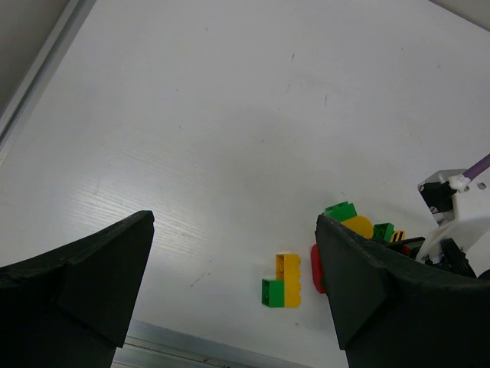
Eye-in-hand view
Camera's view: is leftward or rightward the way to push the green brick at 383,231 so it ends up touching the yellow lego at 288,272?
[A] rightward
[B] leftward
B
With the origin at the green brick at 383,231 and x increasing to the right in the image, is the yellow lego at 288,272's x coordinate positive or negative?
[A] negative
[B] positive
A
